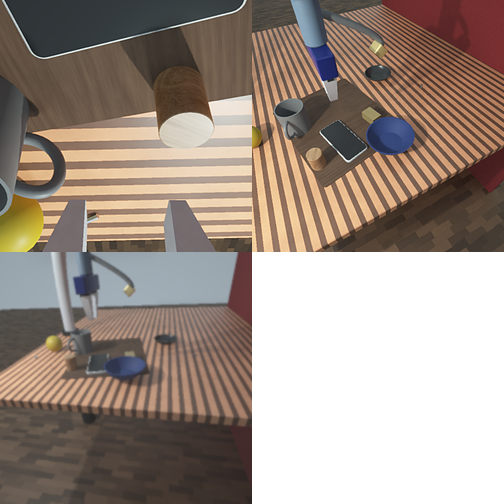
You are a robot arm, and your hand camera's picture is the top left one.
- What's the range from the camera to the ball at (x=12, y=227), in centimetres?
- approximately 35.4 centimetres
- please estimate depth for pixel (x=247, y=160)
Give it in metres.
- approximately 0.377 metres
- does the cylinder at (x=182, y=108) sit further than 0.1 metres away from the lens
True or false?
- true
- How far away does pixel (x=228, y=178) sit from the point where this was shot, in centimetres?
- approximately 39.7 centimetres
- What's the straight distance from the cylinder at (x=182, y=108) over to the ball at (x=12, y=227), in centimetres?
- approximately 20.0 centimetres
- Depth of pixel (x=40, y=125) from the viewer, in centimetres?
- approximately 32.9 centimetres
